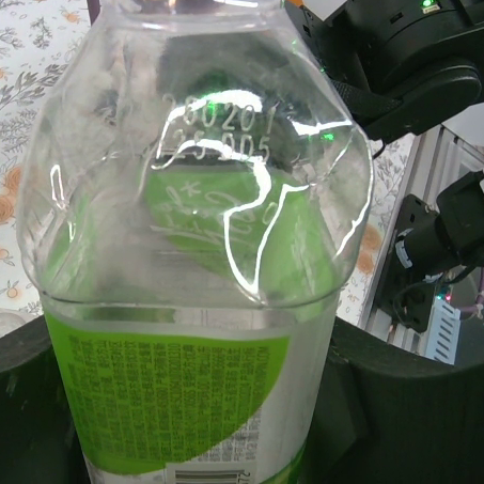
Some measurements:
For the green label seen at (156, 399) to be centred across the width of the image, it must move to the right.
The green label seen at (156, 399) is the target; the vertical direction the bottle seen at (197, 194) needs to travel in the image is down.
